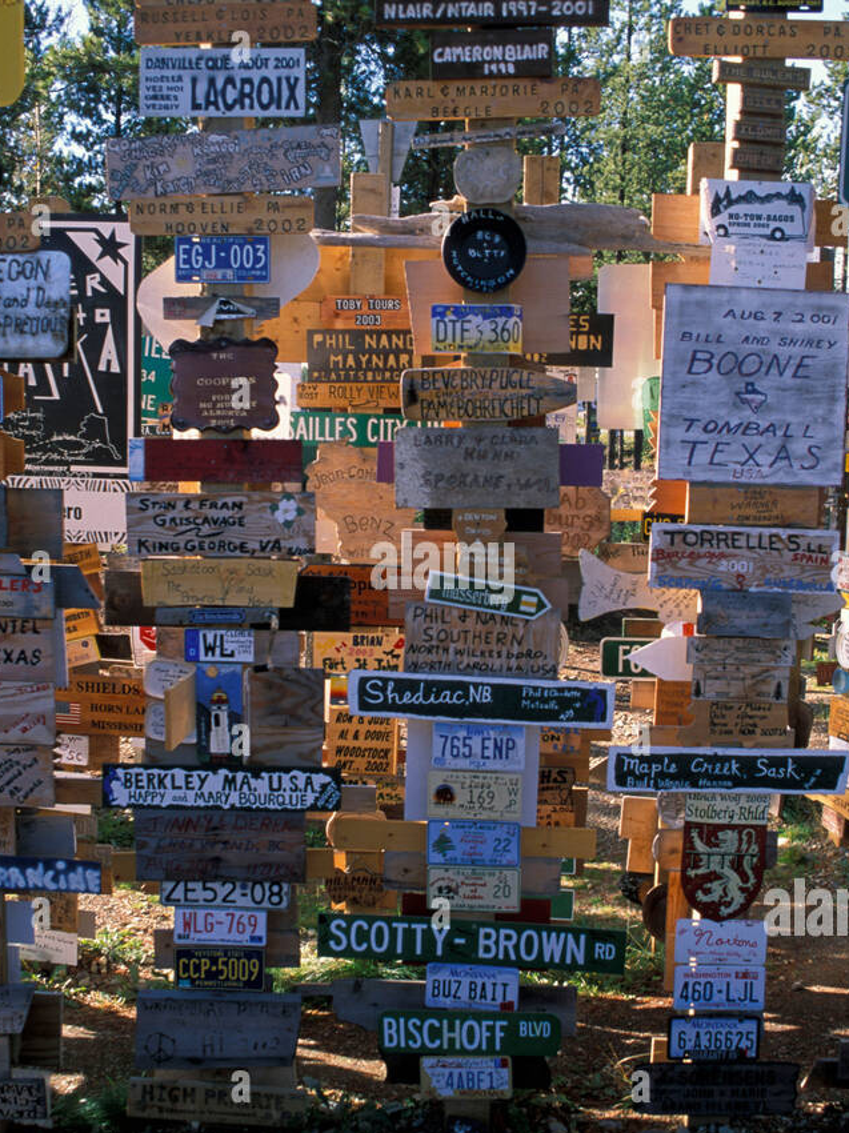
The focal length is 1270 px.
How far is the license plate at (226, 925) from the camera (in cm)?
467.2
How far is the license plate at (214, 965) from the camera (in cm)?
469.9
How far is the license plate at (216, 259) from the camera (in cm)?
444.5
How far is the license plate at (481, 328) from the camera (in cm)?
448.8
